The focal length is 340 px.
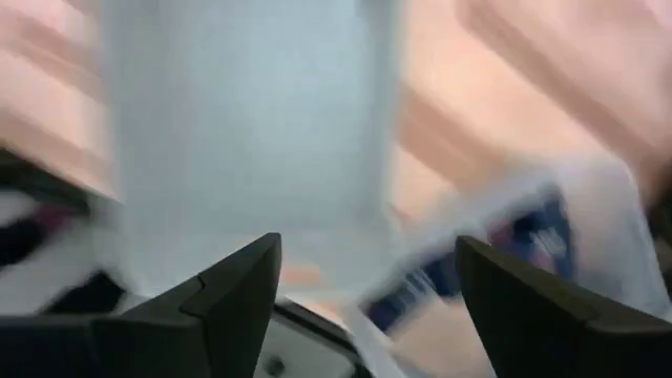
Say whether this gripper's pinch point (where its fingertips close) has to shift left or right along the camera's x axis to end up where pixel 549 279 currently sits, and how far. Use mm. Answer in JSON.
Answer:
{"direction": "right", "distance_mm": 36}

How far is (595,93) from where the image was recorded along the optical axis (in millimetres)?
248

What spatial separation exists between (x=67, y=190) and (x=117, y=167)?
0.04 m

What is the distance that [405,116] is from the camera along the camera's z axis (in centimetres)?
23.9

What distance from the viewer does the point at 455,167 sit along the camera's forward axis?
251 mm

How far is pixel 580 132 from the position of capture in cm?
25.4

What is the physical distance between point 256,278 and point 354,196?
168mm

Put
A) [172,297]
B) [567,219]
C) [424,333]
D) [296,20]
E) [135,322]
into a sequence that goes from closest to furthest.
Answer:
[135,322], [172,297], [296,20], [567,219], [424,333]

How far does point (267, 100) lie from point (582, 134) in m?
0.23

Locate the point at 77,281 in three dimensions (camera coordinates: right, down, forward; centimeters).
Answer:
(-18.7, 6.5, 24.3)

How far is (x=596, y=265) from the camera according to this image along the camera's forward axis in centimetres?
25.4

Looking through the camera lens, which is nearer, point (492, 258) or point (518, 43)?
point (492, 258)

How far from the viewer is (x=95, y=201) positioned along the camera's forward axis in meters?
0.23

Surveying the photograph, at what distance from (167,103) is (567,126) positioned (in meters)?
0.28

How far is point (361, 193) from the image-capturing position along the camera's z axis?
0.25 metres

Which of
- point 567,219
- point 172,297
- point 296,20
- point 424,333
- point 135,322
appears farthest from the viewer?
point 424,333

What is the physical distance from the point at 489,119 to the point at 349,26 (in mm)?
119

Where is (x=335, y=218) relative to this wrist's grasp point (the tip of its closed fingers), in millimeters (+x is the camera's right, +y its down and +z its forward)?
(-11, 2, 139)

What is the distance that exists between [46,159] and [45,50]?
0.07 metres

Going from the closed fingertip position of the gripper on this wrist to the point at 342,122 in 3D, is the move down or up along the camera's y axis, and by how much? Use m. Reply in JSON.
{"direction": "up", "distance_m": 0.065}

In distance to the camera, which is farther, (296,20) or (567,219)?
(567,219)

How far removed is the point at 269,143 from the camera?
23.2cm

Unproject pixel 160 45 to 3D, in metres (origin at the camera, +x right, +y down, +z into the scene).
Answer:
(-0.111, -0.091, 0.213)

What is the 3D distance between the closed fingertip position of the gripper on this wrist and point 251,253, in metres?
0.04

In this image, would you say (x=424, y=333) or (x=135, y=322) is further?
(x=424, y=333)

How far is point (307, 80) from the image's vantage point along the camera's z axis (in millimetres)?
226

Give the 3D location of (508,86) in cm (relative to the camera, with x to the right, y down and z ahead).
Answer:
(12.2, -7.4, 24.1)
